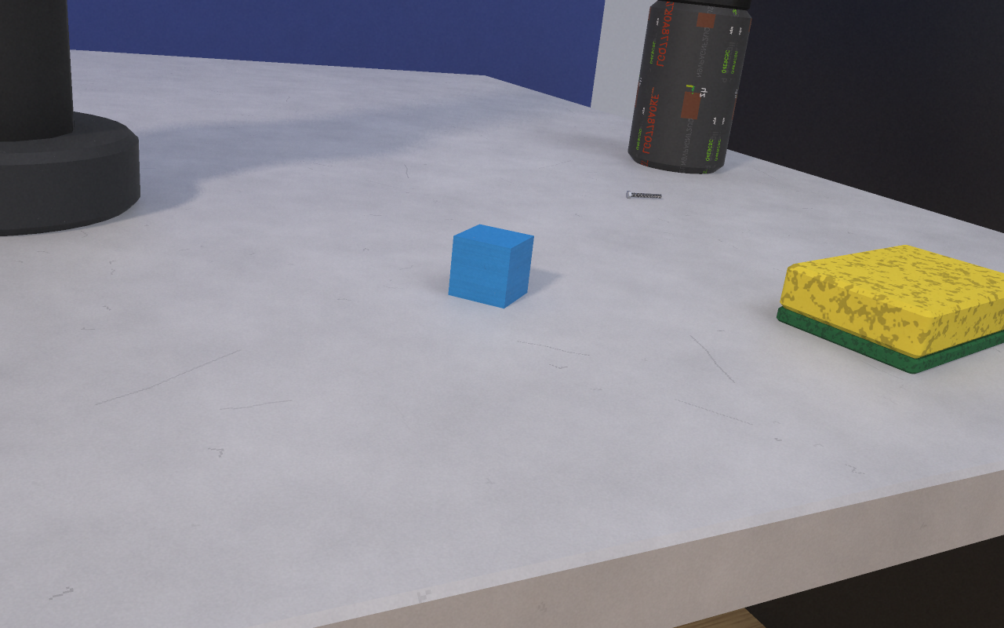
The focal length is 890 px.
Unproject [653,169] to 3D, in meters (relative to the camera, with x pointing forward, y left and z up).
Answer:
(0.696, -0.118, 0.112)

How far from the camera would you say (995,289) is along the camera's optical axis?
14.51 inches

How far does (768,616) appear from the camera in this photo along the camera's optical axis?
127.7cm

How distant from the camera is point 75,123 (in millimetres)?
442

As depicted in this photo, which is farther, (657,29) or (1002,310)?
(657,29)

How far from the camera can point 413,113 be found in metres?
0.847

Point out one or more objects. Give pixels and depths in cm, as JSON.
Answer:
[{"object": "cube", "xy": [490, 265], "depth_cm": 35.5}, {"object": "sponge", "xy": [897, 305], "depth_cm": 33.7}]

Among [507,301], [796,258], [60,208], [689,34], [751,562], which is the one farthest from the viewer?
[689,34]

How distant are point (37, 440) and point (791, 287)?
0.927 ft

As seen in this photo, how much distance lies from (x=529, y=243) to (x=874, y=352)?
0.465 feet

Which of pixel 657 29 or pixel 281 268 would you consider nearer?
pixel 281 268

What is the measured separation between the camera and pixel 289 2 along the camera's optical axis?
372.8cm

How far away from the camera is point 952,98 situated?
969 mm

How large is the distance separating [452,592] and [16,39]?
32.3cm

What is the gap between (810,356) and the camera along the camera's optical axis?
0.343 meters

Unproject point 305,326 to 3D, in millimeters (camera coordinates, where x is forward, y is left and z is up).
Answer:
(317, 70, -5)

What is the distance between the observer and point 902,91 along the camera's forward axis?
40.32 inches

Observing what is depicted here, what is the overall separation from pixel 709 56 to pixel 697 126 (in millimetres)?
52
